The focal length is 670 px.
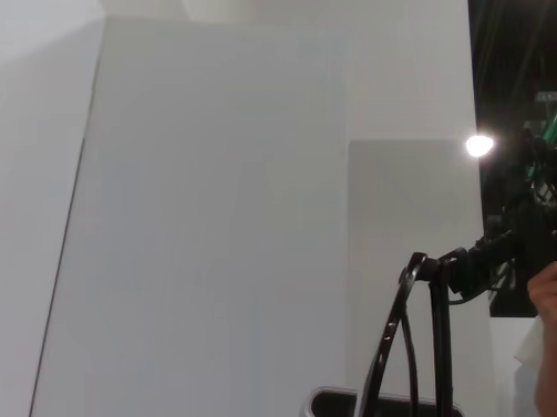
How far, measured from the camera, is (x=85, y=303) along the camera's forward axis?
892 millimetres

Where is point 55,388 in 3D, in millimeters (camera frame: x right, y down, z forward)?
(-276, 225, 847)

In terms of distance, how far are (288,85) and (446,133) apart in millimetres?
1039

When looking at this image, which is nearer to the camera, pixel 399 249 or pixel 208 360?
pixel 208 360

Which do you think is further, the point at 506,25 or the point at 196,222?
the point at 506,25

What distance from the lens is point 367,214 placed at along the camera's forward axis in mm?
1864

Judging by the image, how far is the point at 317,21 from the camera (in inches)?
87.75

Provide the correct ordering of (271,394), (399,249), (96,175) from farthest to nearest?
(399,249)
(96,175)
(271,394)

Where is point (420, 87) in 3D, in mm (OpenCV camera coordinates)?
(426, -364, 2033)

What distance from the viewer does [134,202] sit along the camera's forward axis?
37.22 inches

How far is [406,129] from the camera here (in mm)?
1968

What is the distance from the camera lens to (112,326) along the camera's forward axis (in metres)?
0.875

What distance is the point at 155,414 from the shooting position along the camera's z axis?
0.821 meters

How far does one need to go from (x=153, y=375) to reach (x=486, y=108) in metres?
3.685

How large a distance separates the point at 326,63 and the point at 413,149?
96.5 cm

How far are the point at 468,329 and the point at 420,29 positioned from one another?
100.3 cm

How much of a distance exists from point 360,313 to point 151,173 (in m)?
0.923

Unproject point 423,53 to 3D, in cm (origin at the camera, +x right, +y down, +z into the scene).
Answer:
(44.8, -48.0, 209.4)

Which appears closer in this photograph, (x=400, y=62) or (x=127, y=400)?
(x=127, y=400)

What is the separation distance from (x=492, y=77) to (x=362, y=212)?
2.381 meters

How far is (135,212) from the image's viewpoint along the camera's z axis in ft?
3.084

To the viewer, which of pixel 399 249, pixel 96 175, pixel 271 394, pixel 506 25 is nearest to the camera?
pixel 271 394

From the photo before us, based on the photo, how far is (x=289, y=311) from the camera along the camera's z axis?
86.0 cm
